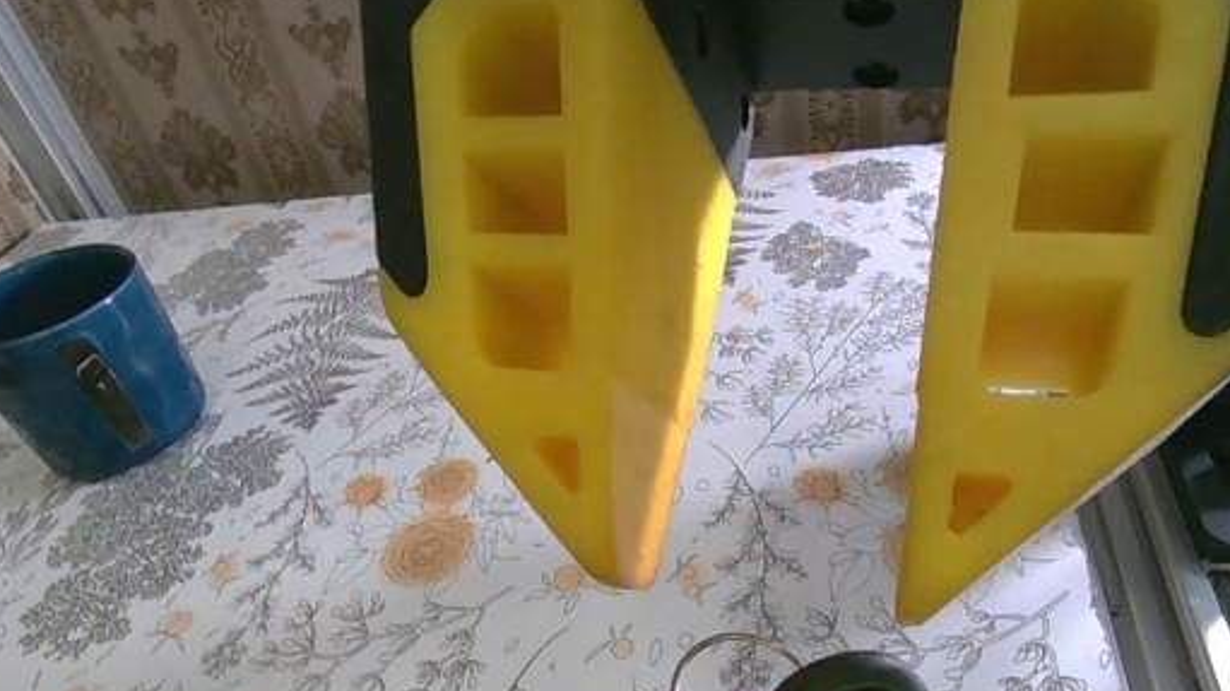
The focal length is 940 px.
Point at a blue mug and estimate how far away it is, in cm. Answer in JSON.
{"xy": [68, 340], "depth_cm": 40.7}
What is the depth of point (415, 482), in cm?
42.3
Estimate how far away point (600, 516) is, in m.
0.09
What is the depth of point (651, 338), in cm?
10.1
